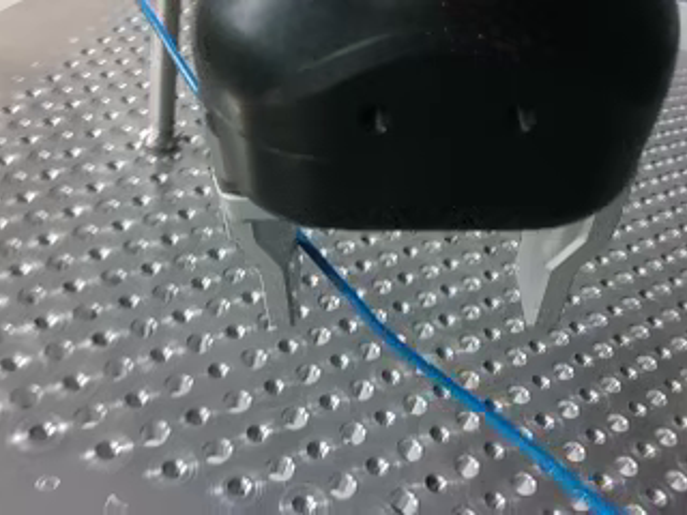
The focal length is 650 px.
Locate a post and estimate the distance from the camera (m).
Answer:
(162, 76), 0.300 m

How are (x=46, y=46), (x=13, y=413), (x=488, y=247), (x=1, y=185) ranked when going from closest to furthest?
1. (x=13, y=413)
2. (x=1, y=185)
3. (x=488, y=247)
4. (x=46, y=46)

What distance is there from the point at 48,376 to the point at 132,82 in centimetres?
20.8

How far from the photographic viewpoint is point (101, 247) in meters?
0.26

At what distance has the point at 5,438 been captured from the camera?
0.621ft

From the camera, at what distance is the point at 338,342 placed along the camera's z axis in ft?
0.81

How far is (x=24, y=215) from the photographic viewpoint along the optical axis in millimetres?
263

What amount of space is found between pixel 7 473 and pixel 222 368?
0.234 feet

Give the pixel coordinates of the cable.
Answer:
(406, 348)

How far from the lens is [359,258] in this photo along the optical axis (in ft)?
0.95

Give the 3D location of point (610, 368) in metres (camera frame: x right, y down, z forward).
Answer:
(0.113, 0.047, 0.272)

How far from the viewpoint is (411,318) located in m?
0.27

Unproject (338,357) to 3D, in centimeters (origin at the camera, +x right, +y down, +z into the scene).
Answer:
(-0.2, 3.8, 24.4)

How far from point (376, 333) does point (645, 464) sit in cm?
11.0

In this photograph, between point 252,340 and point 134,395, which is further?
point 252,340

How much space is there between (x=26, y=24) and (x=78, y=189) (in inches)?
6.54

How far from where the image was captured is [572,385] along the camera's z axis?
25.9 cm

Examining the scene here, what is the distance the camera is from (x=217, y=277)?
10.26 inches

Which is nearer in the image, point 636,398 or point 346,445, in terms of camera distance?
point 346,445
